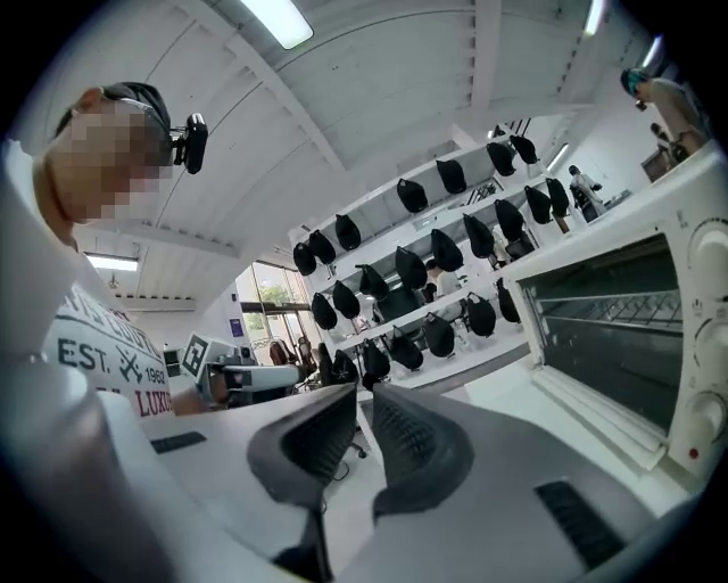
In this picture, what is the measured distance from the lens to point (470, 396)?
1.278ft

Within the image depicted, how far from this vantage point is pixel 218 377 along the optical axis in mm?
190

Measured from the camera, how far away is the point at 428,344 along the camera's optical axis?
2.910 feet

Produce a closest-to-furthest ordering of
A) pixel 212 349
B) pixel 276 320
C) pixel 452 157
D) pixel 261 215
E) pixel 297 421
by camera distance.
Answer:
pixel 297 421 → pixel 212 349 → pixel 452 157 → pixel 261 215 → pixel 276 320

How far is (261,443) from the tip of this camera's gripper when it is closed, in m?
0.069

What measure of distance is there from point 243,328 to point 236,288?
109.8 cm

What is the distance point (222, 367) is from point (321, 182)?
2.337m

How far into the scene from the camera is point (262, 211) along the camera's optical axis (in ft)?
6.174

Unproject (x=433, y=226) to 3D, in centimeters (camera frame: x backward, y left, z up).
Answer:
(-95.0, -42.3, 43.1)

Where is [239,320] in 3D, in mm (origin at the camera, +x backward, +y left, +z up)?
(-3718, 3090, -572)

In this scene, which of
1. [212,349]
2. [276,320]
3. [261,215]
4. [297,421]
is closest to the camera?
[297,421]

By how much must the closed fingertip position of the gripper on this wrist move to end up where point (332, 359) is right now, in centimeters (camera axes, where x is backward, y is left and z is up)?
(-99.9, 20.1, -36.1)

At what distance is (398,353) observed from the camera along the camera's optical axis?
36.36 inches

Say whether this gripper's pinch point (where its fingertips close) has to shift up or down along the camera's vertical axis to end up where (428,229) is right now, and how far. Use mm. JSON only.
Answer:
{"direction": "up", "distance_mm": 465}

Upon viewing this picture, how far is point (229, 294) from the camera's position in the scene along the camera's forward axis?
12.143ft

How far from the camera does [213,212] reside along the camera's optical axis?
149.8 centimetres

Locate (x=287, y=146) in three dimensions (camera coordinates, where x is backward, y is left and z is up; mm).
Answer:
(-1270, 744, 1471)

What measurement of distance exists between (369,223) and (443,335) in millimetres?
1081

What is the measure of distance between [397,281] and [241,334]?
13.670ft

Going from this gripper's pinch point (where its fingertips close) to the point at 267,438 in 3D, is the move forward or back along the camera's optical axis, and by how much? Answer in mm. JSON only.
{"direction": "back", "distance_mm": 60}

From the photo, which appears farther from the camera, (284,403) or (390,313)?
(390,313)

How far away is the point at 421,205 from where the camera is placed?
0.965 m

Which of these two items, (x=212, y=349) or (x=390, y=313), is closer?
(x=212, y=349)

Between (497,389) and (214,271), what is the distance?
3.507 m

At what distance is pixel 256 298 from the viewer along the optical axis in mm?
4643

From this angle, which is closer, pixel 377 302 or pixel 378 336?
pixel 378 336

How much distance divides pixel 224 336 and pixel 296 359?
1.915 m
